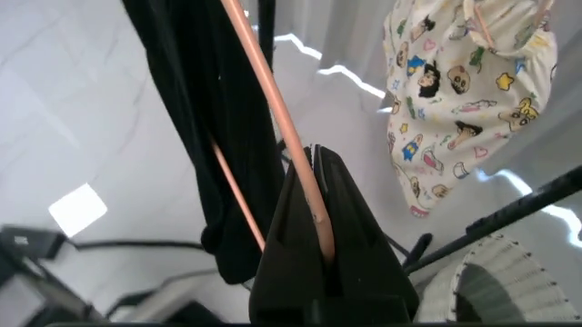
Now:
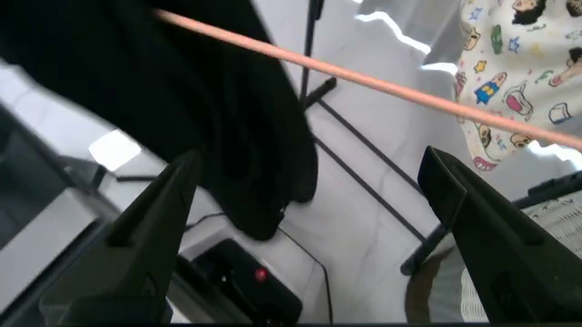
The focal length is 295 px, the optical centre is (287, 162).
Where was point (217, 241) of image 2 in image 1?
[179, 306]
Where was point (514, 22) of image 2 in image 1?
[420, 95]
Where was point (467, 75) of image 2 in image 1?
[396, 135]
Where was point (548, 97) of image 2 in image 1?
[450, 157]
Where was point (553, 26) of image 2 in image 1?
[445, 101]
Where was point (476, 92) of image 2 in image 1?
[402, 150]
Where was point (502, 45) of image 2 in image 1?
[415, 113]
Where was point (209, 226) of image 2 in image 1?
[173, 290]
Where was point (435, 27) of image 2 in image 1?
[379, 83]
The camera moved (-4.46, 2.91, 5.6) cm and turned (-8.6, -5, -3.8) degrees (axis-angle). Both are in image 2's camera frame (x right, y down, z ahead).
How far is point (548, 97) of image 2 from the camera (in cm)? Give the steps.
Same point in image 1: (450, 157)
Lens distortion: too large to triangulate
Depth ~ 39.0 cm
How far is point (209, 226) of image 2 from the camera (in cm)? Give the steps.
Same point in image 1: (173, 290)
Lens distortion: small
Corrected for the turn = (173, 290) rotated by (8.6, 5, 3.8) degrees = (200, 231)
Shift in x = 200 - 209 = -9 px, too small to triangulate
Depth ~ 81.7 cm
